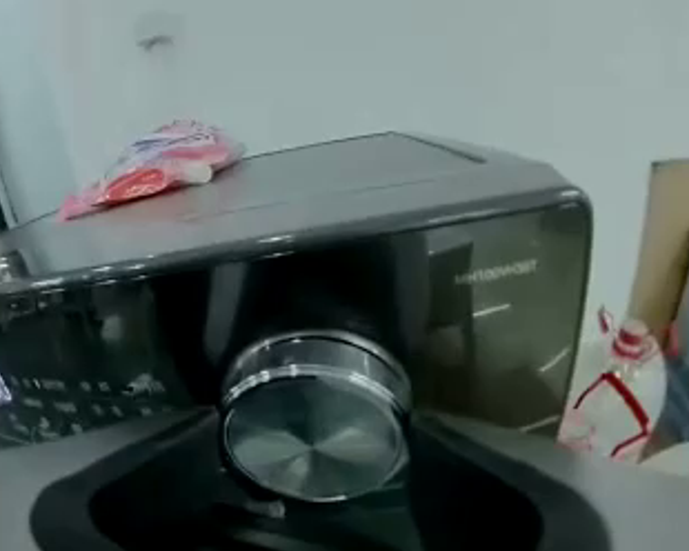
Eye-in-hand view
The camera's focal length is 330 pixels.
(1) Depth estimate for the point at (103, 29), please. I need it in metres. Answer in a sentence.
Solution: Seen from the camera, the point at (103, 29) lies at a depth of 0.637 m.
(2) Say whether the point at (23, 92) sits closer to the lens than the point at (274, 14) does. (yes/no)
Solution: No
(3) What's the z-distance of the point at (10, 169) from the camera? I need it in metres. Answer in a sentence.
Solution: The point at (10, 169) lies at roughly 1.125 m from the camera.
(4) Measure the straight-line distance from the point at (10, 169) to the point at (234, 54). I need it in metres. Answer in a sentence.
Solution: Between the point at (10, 169) and the point at (234, 54), the distance is 1.422 m.
